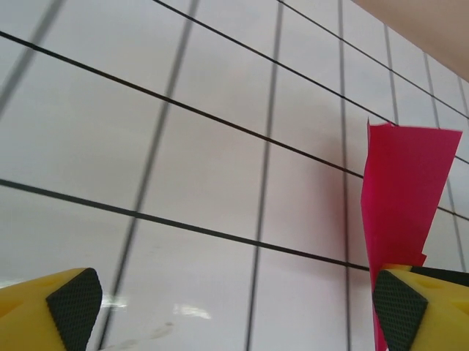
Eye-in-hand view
Going 0.1 m along the direction the fingers point: short of the paper plane at x=403, y=197 still? True or false?

true

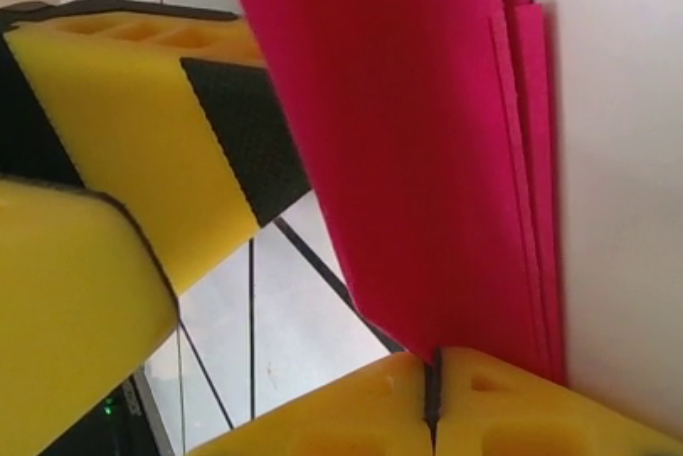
Going 0.025 m along the direction the fingers point: short of the pink paper at x=389, y=36 still? True or false?

false

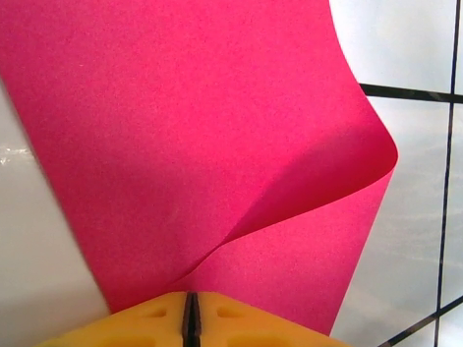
Going 0.035 m along the direction the fingers point: short of the paper at x=168, y=106 still? True or false?

false

